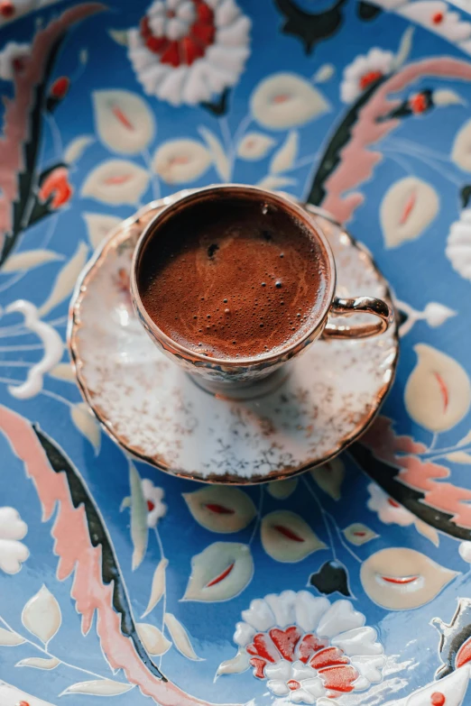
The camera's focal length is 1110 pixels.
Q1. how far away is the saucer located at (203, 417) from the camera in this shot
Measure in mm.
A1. 365 mm

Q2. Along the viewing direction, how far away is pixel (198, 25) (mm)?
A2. 411 mm

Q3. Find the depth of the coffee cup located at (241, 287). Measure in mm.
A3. 360 mm

